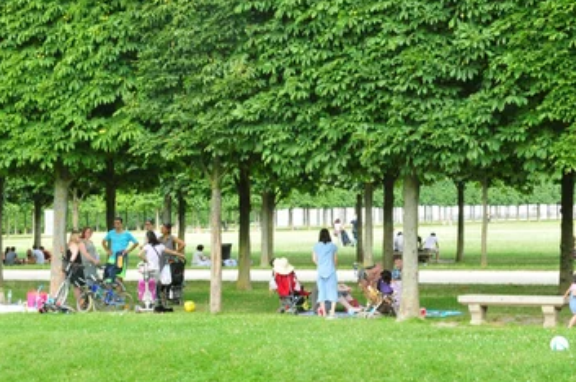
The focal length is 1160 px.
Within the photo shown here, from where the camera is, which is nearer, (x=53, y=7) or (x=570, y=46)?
(x=570, y=46)

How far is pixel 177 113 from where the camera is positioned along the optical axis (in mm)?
23780

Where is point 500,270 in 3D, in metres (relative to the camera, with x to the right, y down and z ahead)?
(7.00, 2.61, 38.35)

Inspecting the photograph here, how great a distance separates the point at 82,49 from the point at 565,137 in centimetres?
1080

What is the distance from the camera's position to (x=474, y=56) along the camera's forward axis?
21.1 meters

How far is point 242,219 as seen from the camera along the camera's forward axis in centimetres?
3035

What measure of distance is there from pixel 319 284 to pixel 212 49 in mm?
5308

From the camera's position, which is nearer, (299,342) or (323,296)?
(299,342)

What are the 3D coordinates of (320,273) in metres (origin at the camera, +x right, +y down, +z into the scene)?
(0.65, 1.63, 23.03)

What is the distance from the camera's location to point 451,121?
69.9 ft

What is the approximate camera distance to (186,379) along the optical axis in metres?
17.2

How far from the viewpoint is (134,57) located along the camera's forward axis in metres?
25.8

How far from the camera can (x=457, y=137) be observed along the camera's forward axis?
69.3 ft

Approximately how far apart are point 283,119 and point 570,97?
573 centimetres

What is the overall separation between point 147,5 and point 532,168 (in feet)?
29.5

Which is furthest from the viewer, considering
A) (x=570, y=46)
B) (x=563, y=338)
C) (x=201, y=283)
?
(x=201, y=283)

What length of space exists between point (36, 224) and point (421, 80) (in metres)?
39.7

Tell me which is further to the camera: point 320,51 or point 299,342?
point 320,51

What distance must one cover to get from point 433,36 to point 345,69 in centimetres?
180

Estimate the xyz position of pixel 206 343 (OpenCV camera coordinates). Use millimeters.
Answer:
(-1306, 2442, 18667)

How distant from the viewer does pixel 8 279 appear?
126ft

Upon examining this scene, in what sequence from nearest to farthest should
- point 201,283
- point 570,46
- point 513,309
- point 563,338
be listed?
point 563,338 < point 570,46 < point 513,309 < point 201,283

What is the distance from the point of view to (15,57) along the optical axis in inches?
1030
